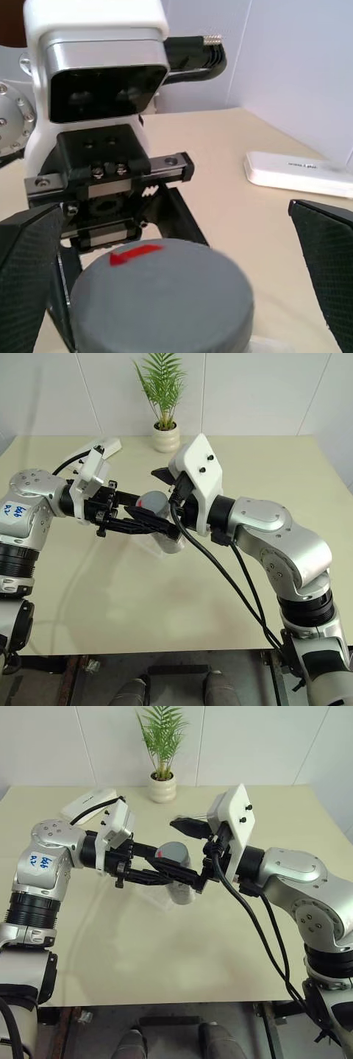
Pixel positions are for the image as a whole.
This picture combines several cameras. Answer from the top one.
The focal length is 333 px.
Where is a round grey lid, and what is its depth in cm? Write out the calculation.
Pixel: (162, 309)
Edges: (70, 313), (253, 313)
Size in the image = 253 - 70 = 183 px
True size ≈ 4.7 cm
Distance = focal length × true size / size in the image = 333 × 4.7 / 183 = 8.6 cm
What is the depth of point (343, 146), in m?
0.69
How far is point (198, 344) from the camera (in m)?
0.07
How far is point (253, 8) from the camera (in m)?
0.82
